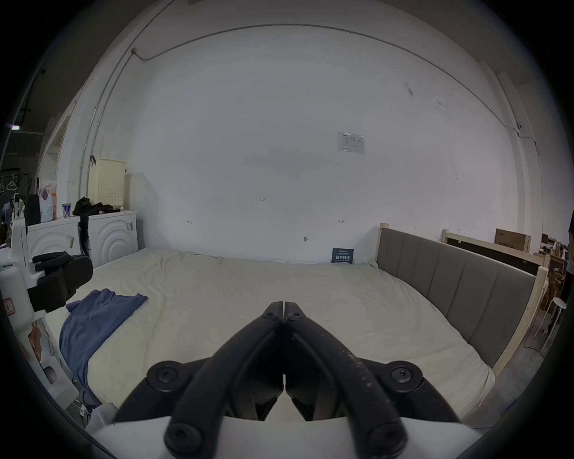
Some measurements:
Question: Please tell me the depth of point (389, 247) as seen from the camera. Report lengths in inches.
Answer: 40.6 inches, roughly.

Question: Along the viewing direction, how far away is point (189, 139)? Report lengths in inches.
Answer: Depth: 47.5 inches.

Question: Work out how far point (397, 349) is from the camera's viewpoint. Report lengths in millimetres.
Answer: It's 373 millimetres away.

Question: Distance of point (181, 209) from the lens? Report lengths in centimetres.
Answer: Point (181, 209) sits about 129.2 centimetres away.

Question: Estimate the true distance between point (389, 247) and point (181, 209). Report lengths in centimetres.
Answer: About 166.8 centimetres apart.

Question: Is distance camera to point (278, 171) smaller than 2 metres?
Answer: Yes.

